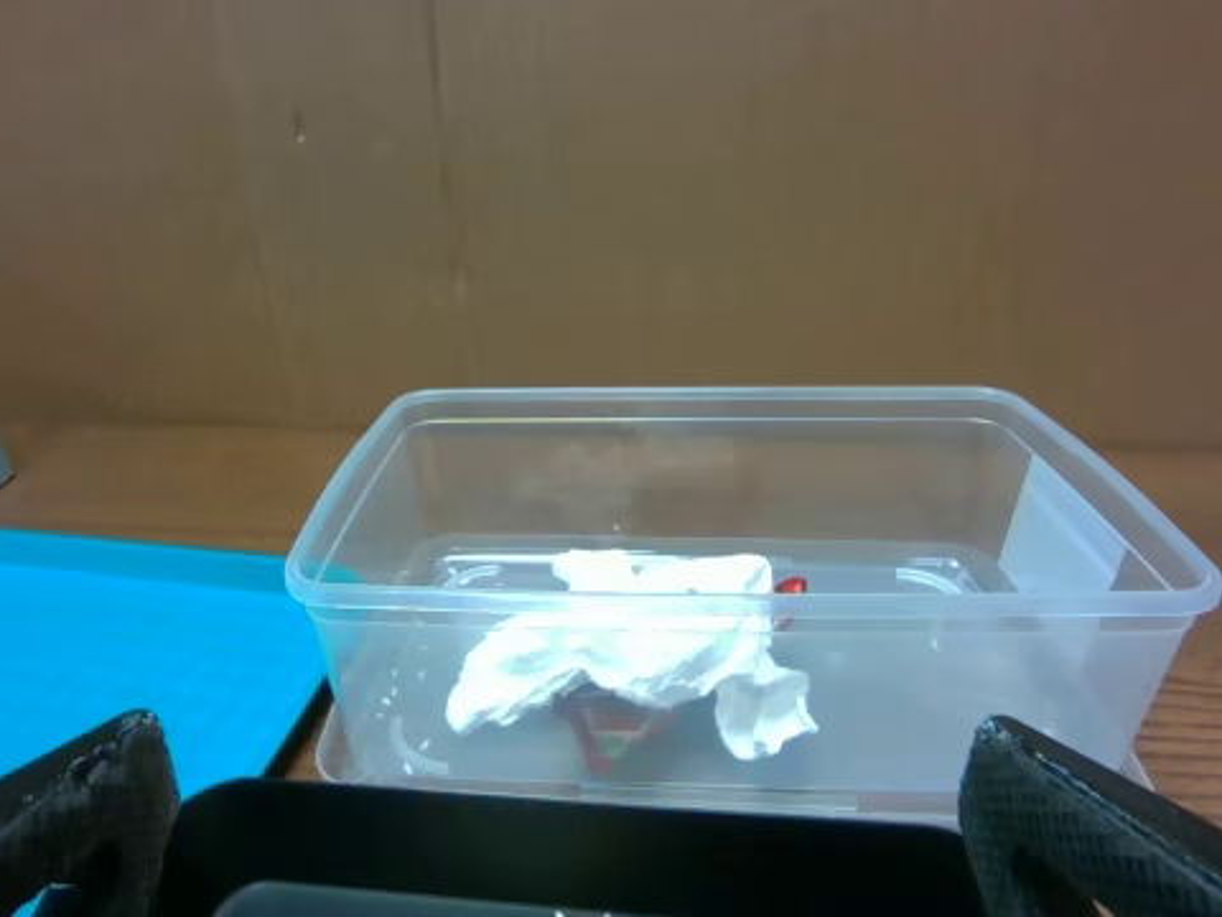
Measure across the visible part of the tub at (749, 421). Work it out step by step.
Actual size ≈ 29.1 cm
Edges: (306, 607), (1215, 607)
Size in pixels = 1215 − 306 = 909 px
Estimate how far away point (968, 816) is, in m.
0.094
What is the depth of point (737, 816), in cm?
26.1
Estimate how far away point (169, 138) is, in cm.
58.8
